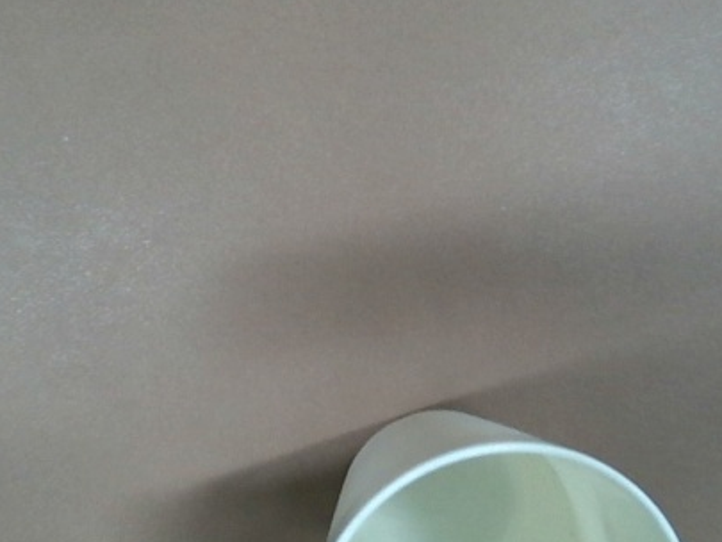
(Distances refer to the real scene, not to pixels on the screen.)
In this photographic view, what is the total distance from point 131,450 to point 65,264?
0.188ft

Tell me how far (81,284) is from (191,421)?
5.1 centimetres

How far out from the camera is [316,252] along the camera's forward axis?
0.21 m

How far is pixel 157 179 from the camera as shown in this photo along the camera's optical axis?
0.20 metres

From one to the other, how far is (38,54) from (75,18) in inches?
0.57

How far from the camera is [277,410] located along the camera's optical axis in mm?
205

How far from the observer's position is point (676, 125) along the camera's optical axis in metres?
0.22

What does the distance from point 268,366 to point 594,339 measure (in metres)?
0.10

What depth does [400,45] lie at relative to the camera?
211 mm

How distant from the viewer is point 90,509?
19.9 centimetres

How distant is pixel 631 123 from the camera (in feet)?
0.71

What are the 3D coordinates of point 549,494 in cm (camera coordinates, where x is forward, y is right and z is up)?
(19.3, 5.4, -6.4)

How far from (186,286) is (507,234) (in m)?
0.10

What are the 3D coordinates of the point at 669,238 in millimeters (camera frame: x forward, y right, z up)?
(218, 98, 10)

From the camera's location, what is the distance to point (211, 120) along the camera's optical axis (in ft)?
0.67

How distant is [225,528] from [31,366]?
0.07 metres

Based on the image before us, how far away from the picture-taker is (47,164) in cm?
20.1

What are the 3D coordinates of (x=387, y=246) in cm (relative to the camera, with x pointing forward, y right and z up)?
(20.9, 0.8, 0.7)
